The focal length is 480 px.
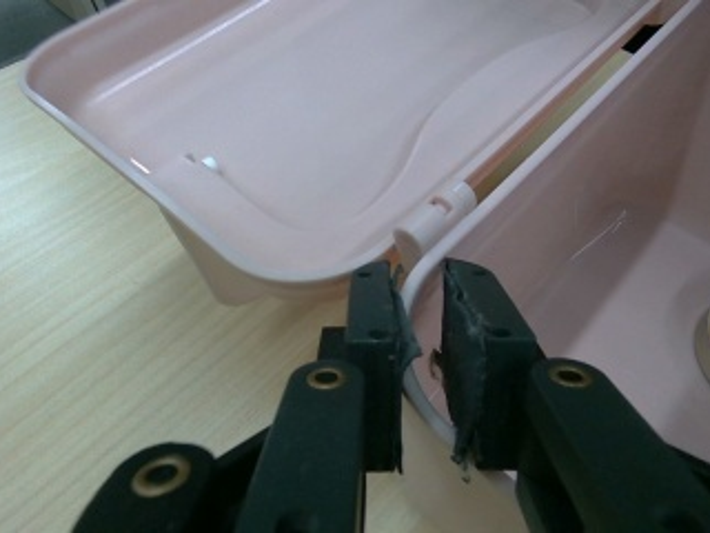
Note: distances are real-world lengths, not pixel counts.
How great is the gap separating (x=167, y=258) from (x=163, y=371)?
63 millimetres

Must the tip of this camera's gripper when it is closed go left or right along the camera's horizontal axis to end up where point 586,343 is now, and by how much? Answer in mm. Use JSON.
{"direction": "right", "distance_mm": 91}

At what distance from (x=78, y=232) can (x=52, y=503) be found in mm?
137

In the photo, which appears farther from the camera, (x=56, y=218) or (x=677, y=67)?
(x=56, y=218)

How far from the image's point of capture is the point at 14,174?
0.958 feet

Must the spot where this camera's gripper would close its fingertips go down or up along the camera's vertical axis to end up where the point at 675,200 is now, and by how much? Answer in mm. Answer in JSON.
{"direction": "up", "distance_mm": 41}

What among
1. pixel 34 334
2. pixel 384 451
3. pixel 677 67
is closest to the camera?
pixel 384 451

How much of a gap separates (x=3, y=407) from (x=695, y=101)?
0.331 meters

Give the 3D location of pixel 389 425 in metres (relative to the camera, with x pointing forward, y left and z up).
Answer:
(0.076, -0.006, -0.025)

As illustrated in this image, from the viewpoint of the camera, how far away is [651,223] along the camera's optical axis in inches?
9.65

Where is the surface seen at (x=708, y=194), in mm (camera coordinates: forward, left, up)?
(223, -171, 35)

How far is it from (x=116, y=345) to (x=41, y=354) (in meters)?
0.034

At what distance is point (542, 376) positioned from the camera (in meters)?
0.066

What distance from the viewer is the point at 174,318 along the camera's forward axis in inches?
9.36

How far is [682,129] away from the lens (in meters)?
0.212

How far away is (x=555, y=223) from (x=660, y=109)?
70mm

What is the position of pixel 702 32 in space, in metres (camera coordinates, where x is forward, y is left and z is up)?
(0.174, -0.131, 0.089)

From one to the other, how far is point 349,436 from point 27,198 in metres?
0.295

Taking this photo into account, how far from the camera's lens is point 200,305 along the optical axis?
0.241 m

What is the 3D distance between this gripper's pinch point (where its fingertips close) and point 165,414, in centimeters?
15.1

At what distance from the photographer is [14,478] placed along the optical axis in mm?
201

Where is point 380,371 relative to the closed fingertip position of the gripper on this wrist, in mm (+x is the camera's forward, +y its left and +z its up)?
(-37, 11, -9)

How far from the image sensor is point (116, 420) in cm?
21.2

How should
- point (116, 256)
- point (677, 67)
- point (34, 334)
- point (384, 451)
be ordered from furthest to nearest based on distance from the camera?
point (116, 256)
point (34, 334)
point (677, 67)
point (384, 451)

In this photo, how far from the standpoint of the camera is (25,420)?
0.701 feet

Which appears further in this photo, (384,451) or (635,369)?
(635,369)
